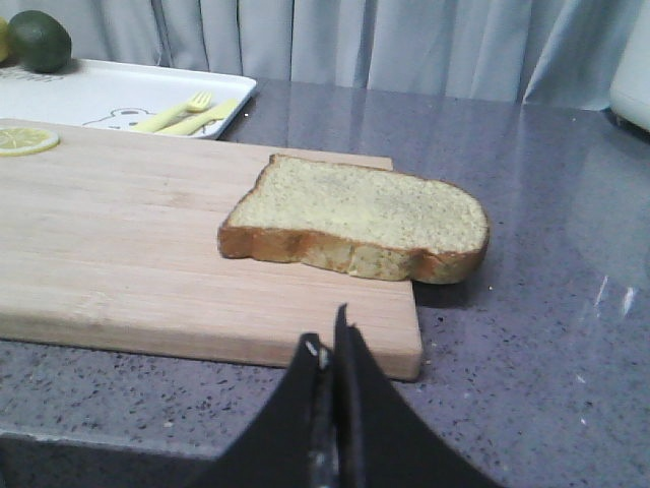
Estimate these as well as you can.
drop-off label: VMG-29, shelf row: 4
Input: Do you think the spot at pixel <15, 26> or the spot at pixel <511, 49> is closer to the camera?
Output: The spot at pixel <15, 26>.
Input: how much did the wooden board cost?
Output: can't tell from a photo
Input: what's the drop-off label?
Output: The drop-off label is VMG-29.
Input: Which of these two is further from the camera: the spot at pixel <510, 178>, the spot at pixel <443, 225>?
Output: The spot at pixel <510, 178>.
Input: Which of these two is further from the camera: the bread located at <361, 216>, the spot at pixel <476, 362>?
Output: The bread located at <361, 216>.
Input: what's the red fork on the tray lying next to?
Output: the fork is yellow, not red; it's next to a yellow knife
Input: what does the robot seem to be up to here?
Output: It looks like it's handling a slice of bread on a cutting board, maybe for food prep.
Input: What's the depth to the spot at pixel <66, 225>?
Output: About 27.7 cm.
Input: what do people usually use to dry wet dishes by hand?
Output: a dish towel
